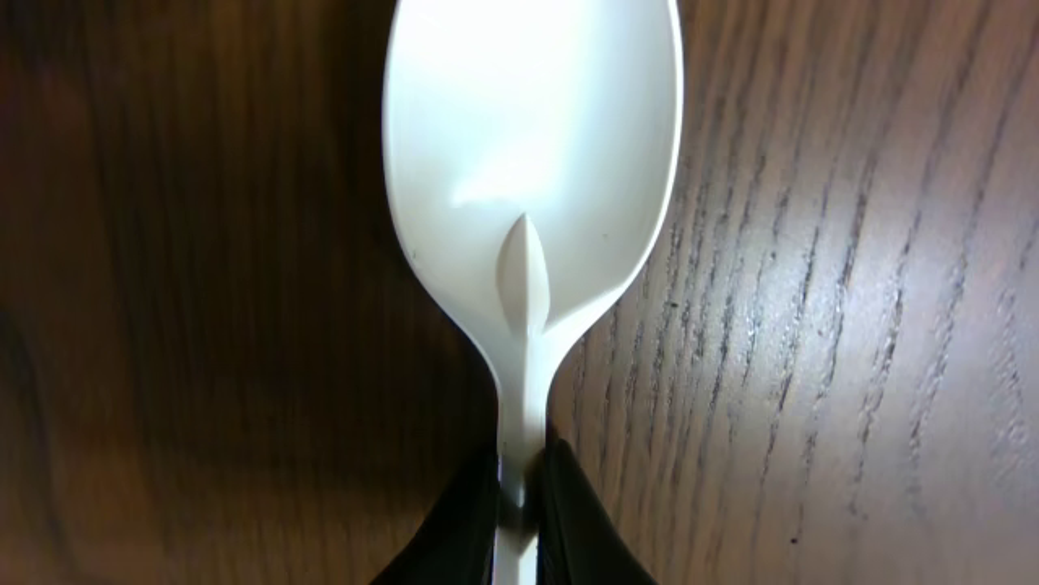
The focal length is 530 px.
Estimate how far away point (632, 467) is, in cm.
9.6
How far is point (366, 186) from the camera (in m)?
0.08
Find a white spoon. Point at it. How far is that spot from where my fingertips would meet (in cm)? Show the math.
Where the fingertips would meet: at (513, 483), depth ≈ 9.5 cm
White spoon: at (531, 91), depth ≈ 7.2 cm
Ahead = object depth - fingertip depth = 7.2 - 9.5 = -2.3 cm
Right of the fingertips ≈ 0.3 cm
Down from the fingertips ≈ -6.2 cm
Straight-line distance = √(ahead² + right² + down²) = √((-2.3)² + 0.3² + (-6.2)²) = 6.6 cm
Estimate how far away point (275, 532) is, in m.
0.10
